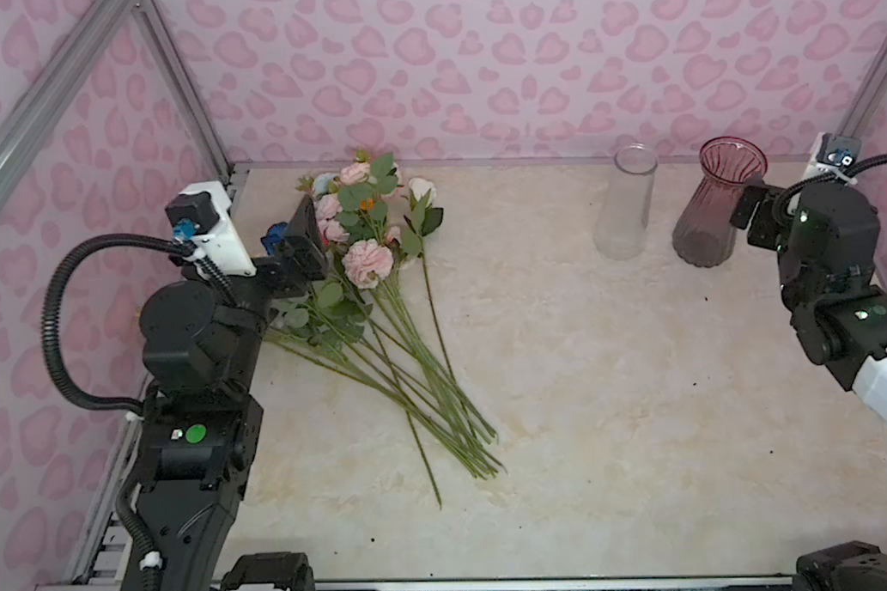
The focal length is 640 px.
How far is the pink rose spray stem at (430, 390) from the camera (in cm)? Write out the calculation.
Actual span ≈ 32.6 cm
Edge pixels: (360, 308), (500, 472)
Apparent span = √((500 - 360)² + (472 - 308)²) = 216 px
Distance = focal length × actual span / apparent span = 640 × 32.6 / 216 = 96.6 cm
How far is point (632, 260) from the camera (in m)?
1.082
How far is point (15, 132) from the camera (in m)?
0.722
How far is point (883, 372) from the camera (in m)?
0.520
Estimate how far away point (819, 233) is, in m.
0.577
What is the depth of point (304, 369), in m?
0.949
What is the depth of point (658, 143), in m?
1.242
